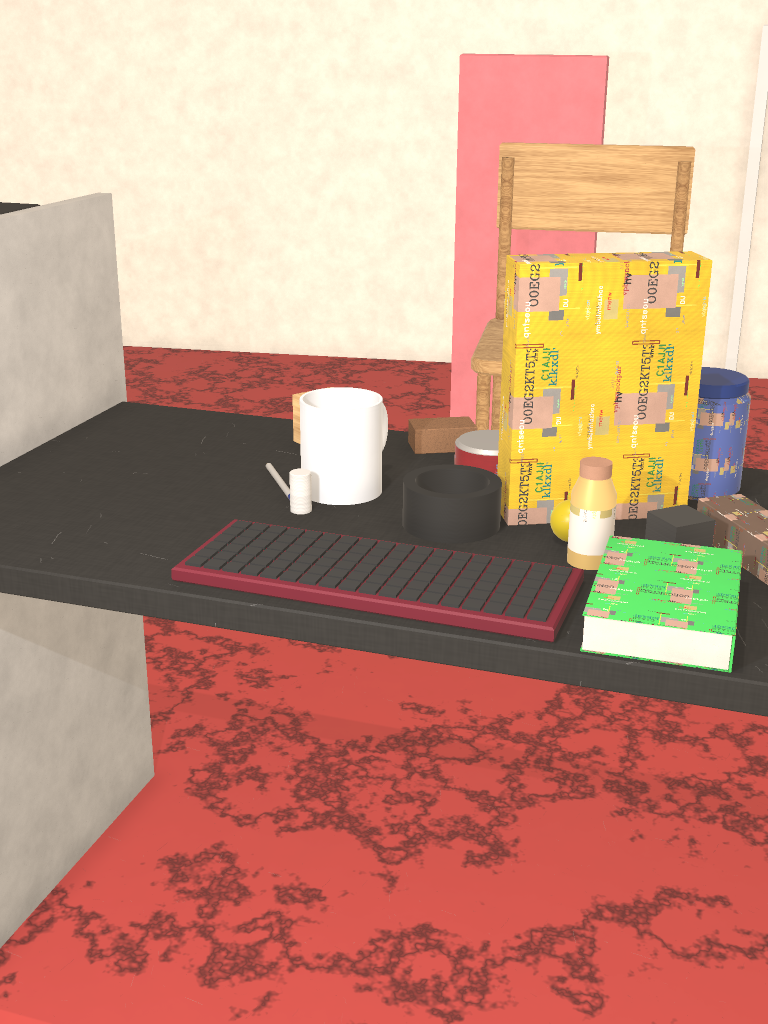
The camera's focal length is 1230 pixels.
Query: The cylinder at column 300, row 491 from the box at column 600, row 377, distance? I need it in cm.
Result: Straight line: 33 cm.
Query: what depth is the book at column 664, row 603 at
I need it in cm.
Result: Around 102 cm.
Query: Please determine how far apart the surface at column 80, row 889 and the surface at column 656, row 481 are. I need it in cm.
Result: That's roughly 96 cm.
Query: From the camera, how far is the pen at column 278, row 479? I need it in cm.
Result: It's about 137 cm away.
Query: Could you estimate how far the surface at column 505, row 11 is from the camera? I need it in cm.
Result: About 384 cm.
